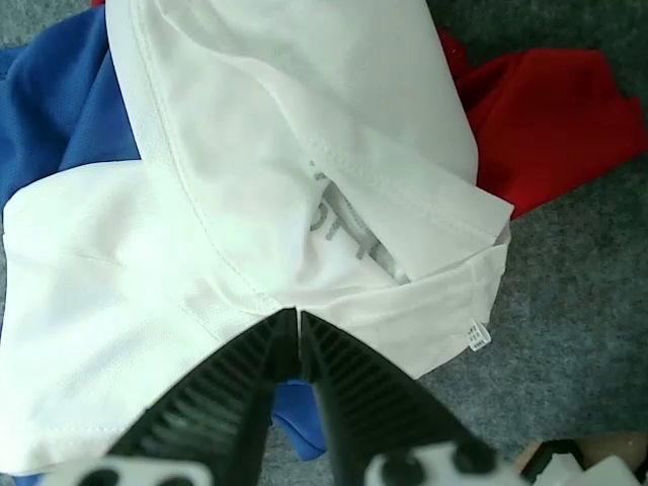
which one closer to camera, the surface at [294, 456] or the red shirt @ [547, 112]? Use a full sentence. Between the surface at [294, 456] and the red shirt @ [547, 112], the one more in the foreground is the red shirt @ [547, 112].
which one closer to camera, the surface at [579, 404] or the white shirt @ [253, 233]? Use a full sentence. Between the surface at [579, 404] and the white shirt @ [253, 233], the one more in the foreground is the white shirt @ [253, 233].
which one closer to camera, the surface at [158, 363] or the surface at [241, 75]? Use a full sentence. Between the surface at [158, 363] and the surface at [241, 75], the one more in the foreground is the surface at [241, 75].
